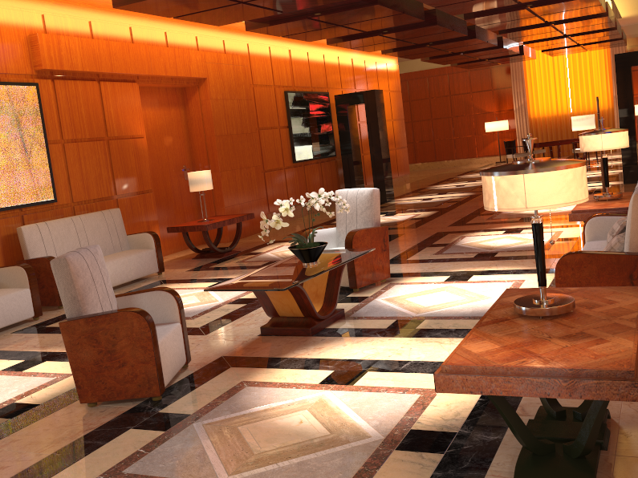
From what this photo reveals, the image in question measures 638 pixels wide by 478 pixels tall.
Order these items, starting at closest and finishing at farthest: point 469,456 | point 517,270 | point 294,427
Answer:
point 469,456
point 294,427
point 517,270

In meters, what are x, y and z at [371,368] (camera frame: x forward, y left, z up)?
(4.61, -0.34, -0.84)

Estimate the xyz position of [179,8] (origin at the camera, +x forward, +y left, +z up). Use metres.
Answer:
(8.60, 1.69, 2.79)

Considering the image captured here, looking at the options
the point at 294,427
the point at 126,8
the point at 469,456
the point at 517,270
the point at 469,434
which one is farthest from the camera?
the point at 126,8

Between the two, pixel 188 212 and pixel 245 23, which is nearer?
pixel 245 23

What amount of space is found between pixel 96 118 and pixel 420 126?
62.3 feet

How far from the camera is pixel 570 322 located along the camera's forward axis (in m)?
2.99

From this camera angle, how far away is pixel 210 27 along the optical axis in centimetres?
1205

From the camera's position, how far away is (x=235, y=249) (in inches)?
437

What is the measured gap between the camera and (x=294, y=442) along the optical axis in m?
3.62

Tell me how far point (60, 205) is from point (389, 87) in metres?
12.4

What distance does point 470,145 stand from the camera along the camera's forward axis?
26341 millimetres

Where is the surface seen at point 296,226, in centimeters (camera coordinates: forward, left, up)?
(1314, 41, 23)

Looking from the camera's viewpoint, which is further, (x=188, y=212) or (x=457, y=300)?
(x=188, y=212)

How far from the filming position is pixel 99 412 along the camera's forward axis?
14.6ft

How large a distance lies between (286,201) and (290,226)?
287 inches

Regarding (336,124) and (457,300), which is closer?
(457,300)

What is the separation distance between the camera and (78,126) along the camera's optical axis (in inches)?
365

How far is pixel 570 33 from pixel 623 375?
15.2 meters

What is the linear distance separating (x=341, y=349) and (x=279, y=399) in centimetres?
96

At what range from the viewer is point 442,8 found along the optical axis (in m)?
10.7

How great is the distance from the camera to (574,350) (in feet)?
8.61

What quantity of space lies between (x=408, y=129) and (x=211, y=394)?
2372 cm
